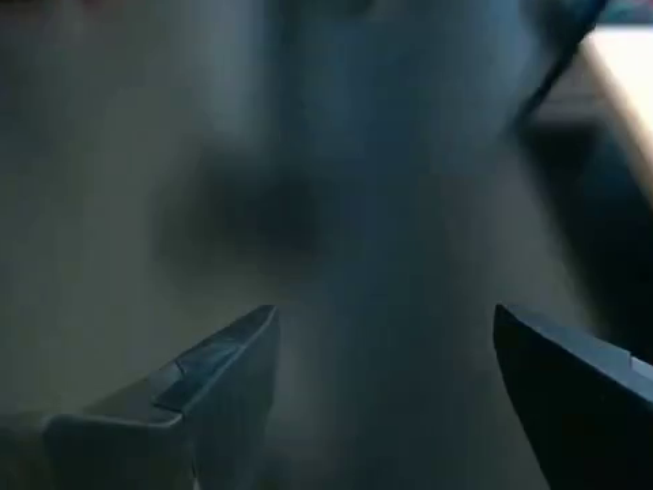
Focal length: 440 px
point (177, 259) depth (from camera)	20 centimetres
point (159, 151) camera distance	23 centimetres
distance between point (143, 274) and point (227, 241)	4 centimetres
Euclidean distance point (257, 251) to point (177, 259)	4 centimetres
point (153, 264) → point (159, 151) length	6 centimetres
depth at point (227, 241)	21 centimetres
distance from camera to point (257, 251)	21 centimetres
